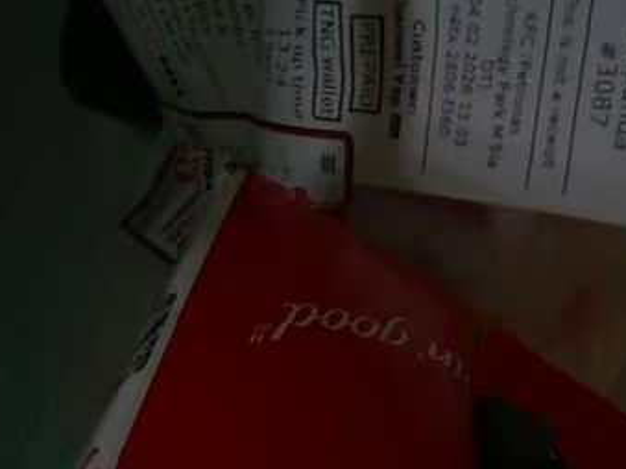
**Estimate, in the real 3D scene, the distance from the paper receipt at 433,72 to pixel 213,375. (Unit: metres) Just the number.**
0.069

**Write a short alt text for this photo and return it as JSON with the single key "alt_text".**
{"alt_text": "Dim close-up of a red package with white lettering beside a printed white KFC order slip."}

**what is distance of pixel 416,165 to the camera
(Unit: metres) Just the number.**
0.133

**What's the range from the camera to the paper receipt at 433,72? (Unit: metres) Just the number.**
0.131

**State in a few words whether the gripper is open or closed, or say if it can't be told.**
Can't be told from this view

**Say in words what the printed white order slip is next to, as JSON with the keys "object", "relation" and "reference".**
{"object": "printed white order slip", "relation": "next to", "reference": "red package with white lettering"}

